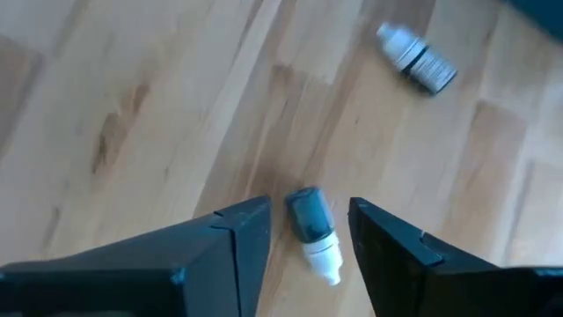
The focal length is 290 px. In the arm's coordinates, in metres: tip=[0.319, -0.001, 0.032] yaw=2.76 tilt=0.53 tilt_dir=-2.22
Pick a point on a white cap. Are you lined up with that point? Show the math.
White cap: at (325, 256)
Spot straight below the gripper: (299, 206)
Offset right in the picture ~ 0.013 m
Offset up in the picture ~ -0.025 m
Picture right, in the arm's axes = (cos(yaw), sin(yaw)) = (cos(2.76), sin(2.76)) = (-0.928, 0.372)
Picture up, in the arm's axes = (-sin(yaw), cos(yaw)) = (-0.372, -0.928)
Move = offset right * picture right + offset up * picture up = 0.013 * (-0.928, 0.372) + (-0.025) * (-0.372, -0.928) = (-0.003, 0.028) m
Goal = tip + move = (0.319, -0.001) + (-0.003, 0.028) = (0.316, 0.027) m
Distance to move = sqrt((-0.003)**2 + 0.028**2) = 0.028 m
Lined up (within 0.02 m)? 0.028 >= 0.02, so no
